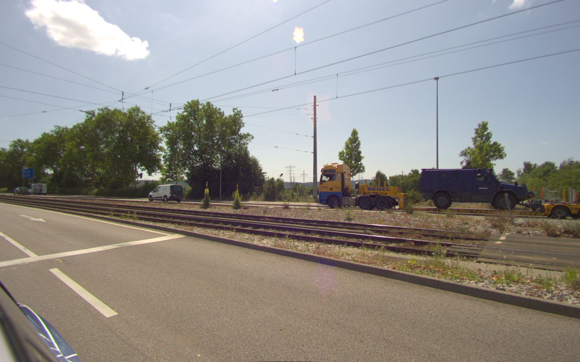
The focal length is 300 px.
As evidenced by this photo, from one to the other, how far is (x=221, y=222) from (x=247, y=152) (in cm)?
2883

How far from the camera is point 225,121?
42.8m

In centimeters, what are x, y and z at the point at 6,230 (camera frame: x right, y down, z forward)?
(-905, 161, 977)

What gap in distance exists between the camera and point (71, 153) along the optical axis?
68.8 meters

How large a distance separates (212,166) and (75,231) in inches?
1362

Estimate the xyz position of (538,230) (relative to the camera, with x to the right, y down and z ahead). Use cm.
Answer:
(844, 165, 1007)

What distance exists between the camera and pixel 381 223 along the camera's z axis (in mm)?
13604

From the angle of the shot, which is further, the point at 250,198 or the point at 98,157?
the point at 98,157

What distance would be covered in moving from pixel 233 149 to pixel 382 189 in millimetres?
29260

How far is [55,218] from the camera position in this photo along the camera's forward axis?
44.0 ft

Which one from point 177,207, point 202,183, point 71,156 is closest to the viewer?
point 177,207

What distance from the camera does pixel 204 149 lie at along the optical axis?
145 ft

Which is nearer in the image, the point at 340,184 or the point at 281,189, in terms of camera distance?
the point at 340,184

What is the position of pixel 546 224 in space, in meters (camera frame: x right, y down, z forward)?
(9.00, 1.49, 10.39)

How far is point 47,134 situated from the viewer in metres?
76.0

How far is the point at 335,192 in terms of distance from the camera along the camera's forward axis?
25409mm

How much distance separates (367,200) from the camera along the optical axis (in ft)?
80.4

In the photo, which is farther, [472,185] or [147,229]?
[472,185]

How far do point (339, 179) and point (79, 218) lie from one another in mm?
18529

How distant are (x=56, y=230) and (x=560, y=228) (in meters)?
16.3

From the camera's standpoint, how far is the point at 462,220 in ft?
40.4

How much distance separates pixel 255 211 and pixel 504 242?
45.2ft

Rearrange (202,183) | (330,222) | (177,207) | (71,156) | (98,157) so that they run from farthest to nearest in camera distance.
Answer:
(71,156), (98,157), (202,183), (177,207), (330,222)
